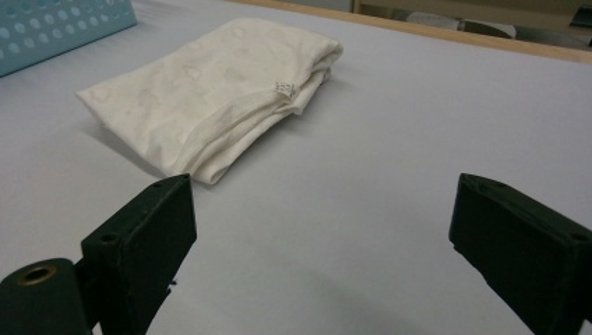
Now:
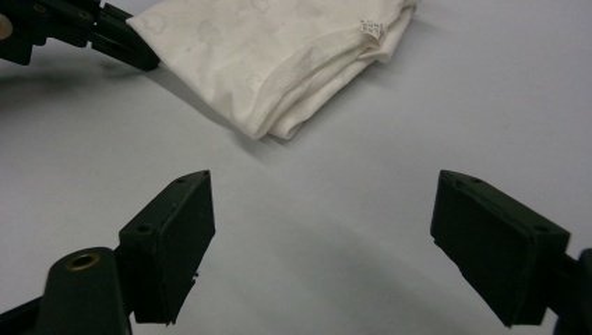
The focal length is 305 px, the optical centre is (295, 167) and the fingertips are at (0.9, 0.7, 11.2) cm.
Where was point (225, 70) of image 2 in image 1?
[158, 128]
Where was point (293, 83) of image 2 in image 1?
[215, 134]
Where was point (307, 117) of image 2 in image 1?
[229, 164]
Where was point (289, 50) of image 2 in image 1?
[214, 109]
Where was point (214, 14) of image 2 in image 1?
[153, 84]
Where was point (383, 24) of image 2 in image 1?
[294, 84]
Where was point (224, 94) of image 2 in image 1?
[155, 148]
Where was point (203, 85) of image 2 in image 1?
[138, 142]
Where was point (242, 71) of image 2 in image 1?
[172, 128]
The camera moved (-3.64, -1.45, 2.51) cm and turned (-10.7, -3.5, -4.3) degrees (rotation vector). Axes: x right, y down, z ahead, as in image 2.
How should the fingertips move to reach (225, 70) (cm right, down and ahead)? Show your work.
In image 1: (158, 128)
Lens distortion: small
With the camera's turn undone = (158, 128) rotated by (10.7, 3.5, 4.3) degrees = (180, 60)
Shift in x = 180 - 225 = -45 px
Pixels from centre = 180 - 295 = -115 px
Depth = (focal length · move right - pixels from centre · move ahead) / shift = (305 · (-3.64) - (-115) · 2.51) / (-45) = (-1110.2 - (-288.65)) / (-45) = -821.55 / (-45) = 18.3 cm
Right of the camera = (x - centre x) · depth / focal length = (225 - 295) · 18.3 / 305 = -4.2 cm
Down from the camera = (y - centre y) · depth / focal length = (70 - 167) · 18.3 / 305 = -5.8 cm
From the fingertips = (right, down, depth) - fingertips = (-4.2, -5.8, 18.3) - (0.9, 0.7, 11.2) = (-5.1, -6.5, 7.1) cm
Between the fingers? no
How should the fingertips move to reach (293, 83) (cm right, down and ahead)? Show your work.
In image 1: (215, 134)
Lens distortion: small
With the camera's turn undone = (215, 134) rotated by (10.7, 3.5, 4.3) degrees = (237, 70)
Shift in x = 237 - 293 = -56 px
Pixels from centre = 237 - 295 = -58 px
Depth = (focal length · move right - pixels from centre · move ahead) / shift = (305 · (-3.64) - (-58) · 2.51) / (-56) = (-1110.2 - (-145.58)) / (-56) = -964.62 / (-56) = 17.2 cm
Right of the camera = (x - centre x) · depth / focal length = (293 - 295) · 17.2 / 305 = -0.1 cm
Down from the camera = (y - centre y) · depth / focal length = (83 - 167) · 17.2 / 305 = -4.7 cm
From the fingertips = (right, down, depth) - fingertips = (-0.1, -4.7, 17.2) - (0.9, 0.7, 11.2) = (-1.0, -5.4, 6.0) cm
Between the fingers? no
